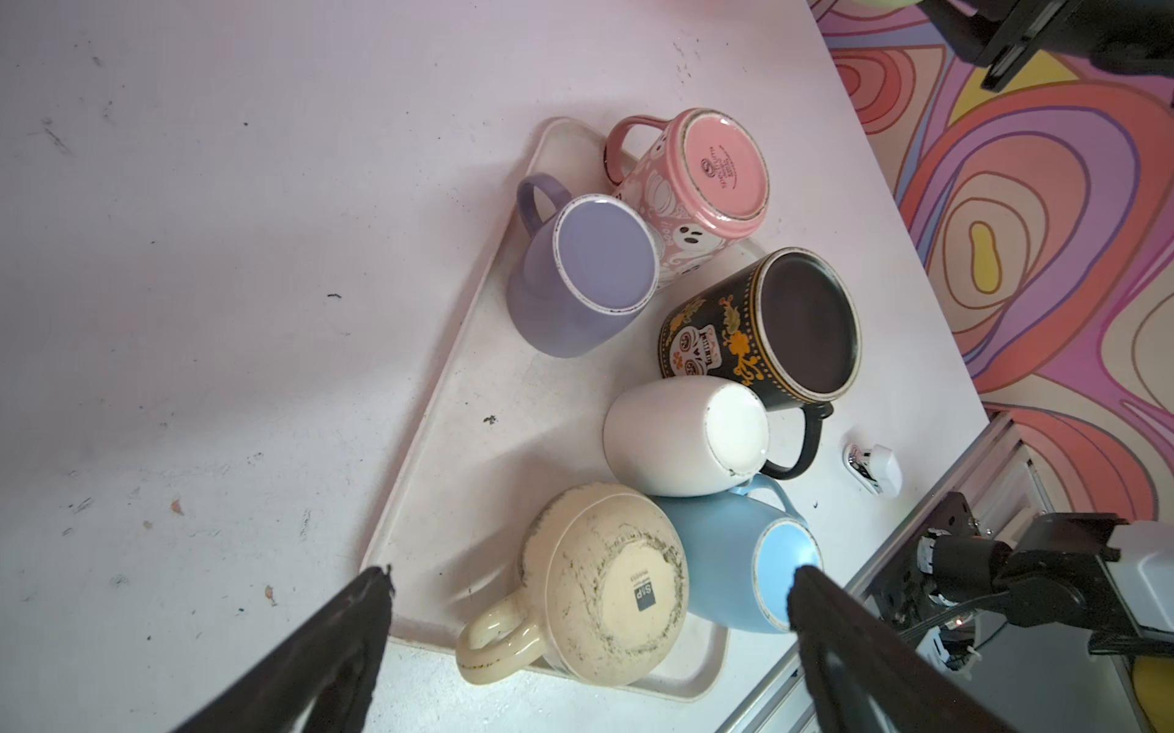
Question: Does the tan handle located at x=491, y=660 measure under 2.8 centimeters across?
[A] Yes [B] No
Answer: B

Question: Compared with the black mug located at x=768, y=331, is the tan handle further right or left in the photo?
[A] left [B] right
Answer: A

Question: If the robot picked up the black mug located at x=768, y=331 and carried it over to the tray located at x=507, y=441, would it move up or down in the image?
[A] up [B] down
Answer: B

